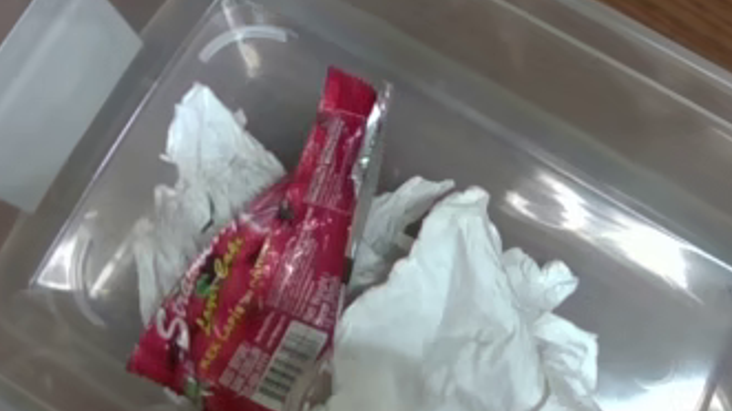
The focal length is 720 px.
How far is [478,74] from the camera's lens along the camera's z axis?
1.000 ft

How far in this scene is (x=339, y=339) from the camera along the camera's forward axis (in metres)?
0.259

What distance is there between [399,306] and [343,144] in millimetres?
62

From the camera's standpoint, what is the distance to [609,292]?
295 mm

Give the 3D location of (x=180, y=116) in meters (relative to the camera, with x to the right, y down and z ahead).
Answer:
(-0.075, -0.036, 0.296)

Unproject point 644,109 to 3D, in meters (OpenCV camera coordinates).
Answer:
(0.097, -0.033, 0.249)

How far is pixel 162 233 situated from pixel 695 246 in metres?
0.220

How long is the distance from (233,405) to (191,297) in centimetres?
4.3

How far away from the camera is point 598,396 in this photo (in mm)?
286

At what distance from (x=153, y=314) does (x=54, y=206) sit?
2.82 inches

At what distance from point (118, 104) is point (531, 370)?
19.7 cm

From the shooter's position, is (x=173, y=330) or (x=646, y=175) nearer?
(x=173, y=330)

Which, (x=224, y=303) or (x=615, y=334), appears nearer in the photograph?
(x=224, y=303)

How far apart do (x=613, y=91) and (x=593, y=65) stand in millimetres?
17

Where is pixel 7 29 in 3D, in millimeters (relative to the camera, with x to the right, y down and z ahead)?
(-111, -54, 232)

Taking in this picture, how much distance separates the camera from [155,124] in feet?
1.033

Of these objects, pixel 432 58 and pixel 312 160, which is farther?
pixel 432 58

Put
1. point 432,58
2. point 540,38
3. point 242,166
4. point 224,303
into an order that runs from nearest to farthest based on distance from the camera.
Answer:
point 540,38, point 224,303, point 242,166, point 432,58

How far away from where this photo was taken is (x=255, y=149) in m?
0.291

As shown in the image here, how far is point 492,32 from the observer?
260 millimetres

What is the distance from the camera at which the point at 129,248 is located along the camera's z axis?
0.998 ft

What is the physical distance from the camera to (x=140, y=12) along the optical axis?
0.290 metres

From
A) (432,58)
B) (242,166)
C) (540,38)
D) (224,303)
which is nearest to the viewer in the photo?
(540,38)
